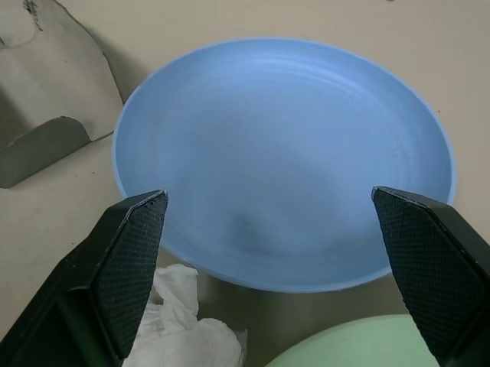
Let me know whether the blue plate exceeds 0.3 m in width. True or false?
False.

Depth to the tissue, please.
0.114 m from the camera.

the depth at the blue plate?
Looks like 0.195 m.

